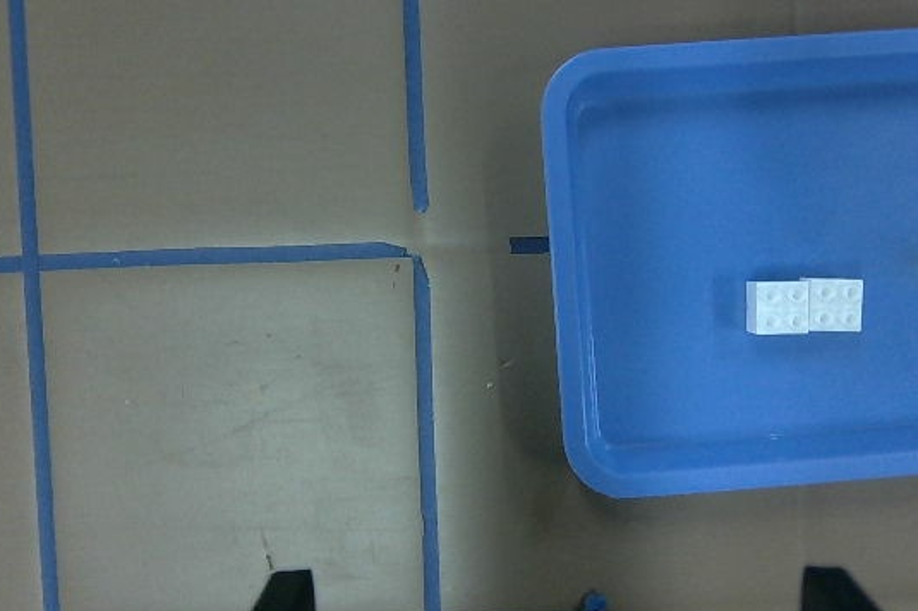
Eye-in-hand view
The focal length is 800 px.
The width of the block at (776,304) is 0.04 meters.
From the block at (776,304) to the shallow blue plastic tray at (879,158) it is 0.12 meters.
